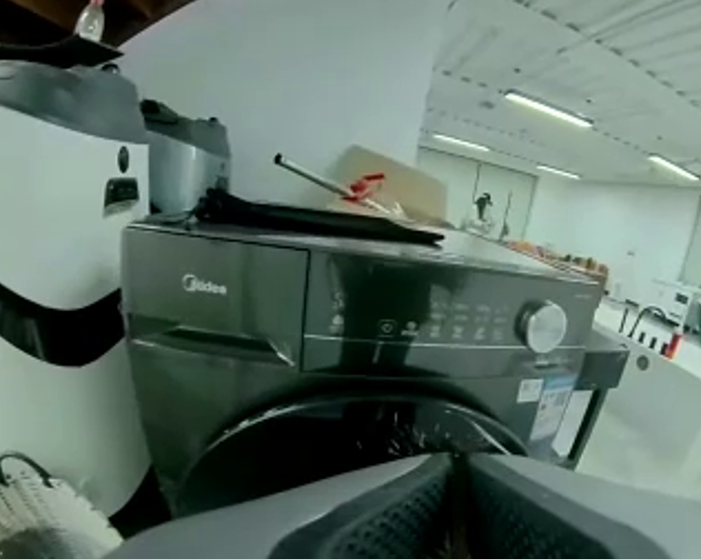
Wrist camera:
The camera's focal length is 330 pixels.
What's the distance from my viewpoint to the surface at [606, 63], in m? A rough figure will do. roughly 2.33m
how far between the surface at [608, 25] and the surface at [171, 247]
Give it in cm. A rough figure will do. roughly 338cm
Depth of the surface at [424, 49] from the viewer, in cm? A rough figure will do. roughly 185cm
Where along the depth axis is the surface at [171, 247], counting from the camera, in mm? roughly 350mm
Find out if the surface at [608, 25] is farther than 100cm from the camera yes
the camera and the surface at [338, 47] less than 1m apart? no
